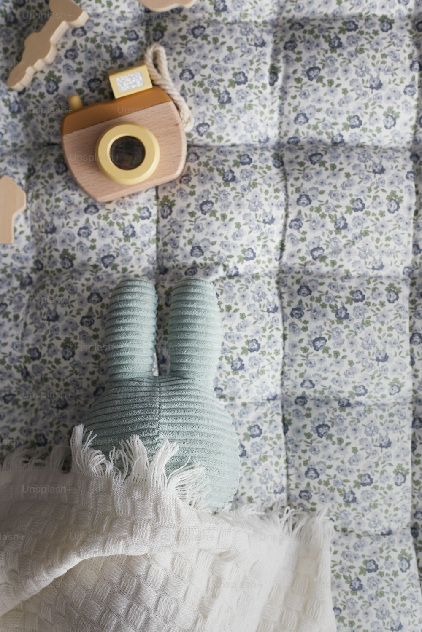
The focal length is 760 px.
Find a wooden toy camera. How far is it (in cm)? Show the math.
Pixel: (125, 138)
Endpoints: (80, 185), (166, 93)
Apparent size = √((166 − 80)² + (185 − 93)²) = 126 px
Real size ≈ 8.9 cm
Distance from the camera = focal length × real size ÷ apparent size = 760 × 8.9 ÷ 126 = 53.7 cm
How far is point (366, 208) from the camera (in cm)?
54.1
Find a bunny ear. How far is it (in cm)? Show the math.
Pixel: (194, 330)
Endpoints: (193, 279), (194, 378)
Apparent size = √((194 − 193)² + (378 − 279)²) = 99 px
Real size ≈ 6.5 cm
Distance from the camera = focal length × real size ÷ apparent size = 760 × 6.5 ÷ 99 = 49.9 cm
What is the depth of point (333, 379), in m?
0.537
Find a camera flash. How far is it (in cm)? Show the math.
Pixel: (130, 80)
Endpoints: (111, 84), (149, 76)
Apparent size = √((149 − 111)² + (84 − 76)²) = 39 px
Real size ≈ 2.7 cm
Distance from the camera = focal length × real size ÷ apparent size = 760 × 2.7 ÷ 39 = 52.6 cm
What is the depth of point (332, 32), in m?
0.544
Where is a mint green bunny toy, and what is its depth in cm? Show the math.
Pixel: (174, 391)
Endpoints: (138, 279), (210, 510)
Apparent size = √((210 − 138)² + (510 − 279)²) = 242 px
Real size ≈ 15.7 cm
Distance from the camera = focal length × real size ÷ apparent size = 760 × 15.7 ÷ 242 = 49.3 cm
